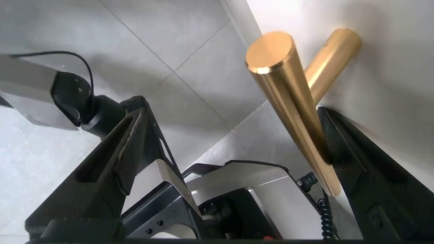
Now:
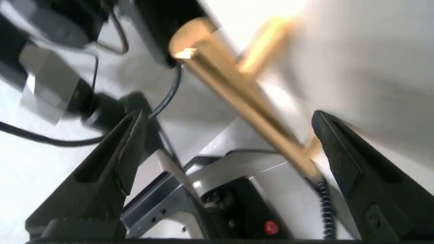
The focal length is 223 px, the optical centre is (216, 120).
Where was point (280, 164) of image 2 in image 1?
[281, 177]
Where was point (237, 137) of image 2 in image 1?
[237, 146]
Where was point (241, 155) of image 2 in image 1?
[240, 165]
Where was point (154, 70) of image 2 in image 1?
[158, 74]
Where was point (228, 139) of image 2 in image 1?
[227, 148]
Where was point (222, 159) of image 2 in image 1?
[221, 169]
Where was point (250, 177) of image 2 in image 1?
[249, 190]
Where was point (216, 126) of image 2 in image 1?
[216, 133]
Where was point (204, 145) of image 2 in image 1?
[202, 152]
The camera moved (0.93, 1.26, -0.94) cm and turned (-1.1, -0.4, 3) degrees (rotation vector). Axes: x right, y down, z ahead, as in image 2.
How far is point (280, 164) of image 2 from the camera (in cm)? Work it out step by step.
In image 1: (281, 177)
Lens distortion: small
Corrected for the turn = (281, 177) rotated by (1.1, 0.4, -3) degrees = (285, 169)
Disparity in x = 285 - 280 = 5 px, too small to triangulate
Depth by eye ≈ 52.9 cm
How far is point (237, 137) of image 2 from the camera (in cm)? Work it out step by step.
In image 1: (237, 146)
Lens distortion: small
Corrected for the turn = (237, 146) rotated by (1.1, 0.4, -3) degrees = (240, 141)
Disparity in y = 141 - 137 = 4 px, too small to triangulate
Depth by eye ≈ 93.7 cm
